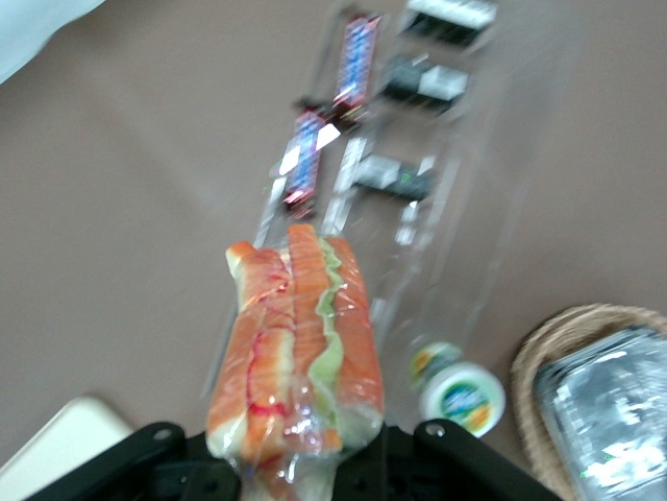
> is the camera less than 20 cm away from the sandwich @ (296,343)
Yes or no?
yes
> Is point (267,294) nearer to the point the photo was taken from than point (639,38)? Yes or no?
yes
> Point (502,429) to the sandwich @ (296,343), how far? Roughly is fine.
approximately 54 cm
> I'd like the distance from the camera to point (502,429). Roughly is fine.
approximately 55 cm
